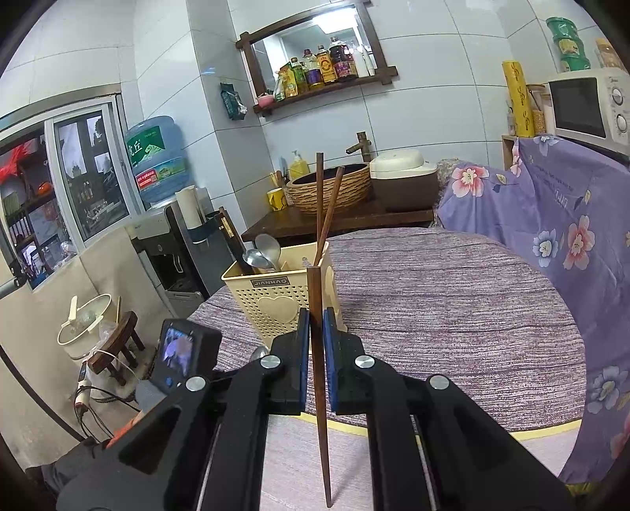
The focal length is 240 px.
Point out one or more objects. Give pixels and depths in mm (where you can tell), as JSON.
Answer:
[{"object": "water dispenser", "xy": [169, 235]}, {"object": "wicker basin", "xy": [331, 188]}, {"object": "stool", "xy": [119, 339], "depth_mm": 478}, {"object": "floral purple sheet", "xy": [559, 219]}, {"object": "holder", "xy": [276, 298], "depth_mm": 302}, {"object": "purple woven cloth", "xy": [453, 307], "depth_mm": 339}]

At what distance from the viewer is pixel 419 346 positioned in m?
0.30

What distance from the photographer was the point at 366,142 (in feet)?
3.41

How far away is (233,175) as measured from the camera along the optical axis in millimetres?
1010

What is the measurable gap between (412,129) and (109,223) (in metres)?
1.57

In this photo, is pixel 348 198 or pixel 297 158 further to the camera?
pixel 297 158

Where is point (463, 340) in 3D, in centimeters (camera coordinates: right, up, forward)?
(20.7, -12.2, 27.8)

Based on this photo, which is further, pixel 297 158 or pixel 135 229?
pixel 297 158

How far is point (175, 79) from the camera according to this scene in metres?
0.79

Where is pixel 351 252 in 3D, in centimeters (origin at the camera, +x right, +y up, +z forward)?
(8.8, 0.3, 60.2)

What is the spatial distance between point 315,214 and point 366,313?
62.5 centimetres

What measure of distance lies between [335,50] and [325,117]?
373mm

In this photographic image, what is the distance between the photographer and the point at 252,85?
1.09m

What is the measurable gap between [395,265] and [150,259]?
1.13 metres

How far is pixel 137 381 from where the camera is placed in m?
0.49

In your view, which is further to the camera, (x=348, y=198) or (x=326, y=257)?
(x=348, y=198)

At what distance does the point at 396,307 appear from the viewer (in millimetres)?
384

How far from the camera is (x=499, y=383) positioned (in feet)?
0.64
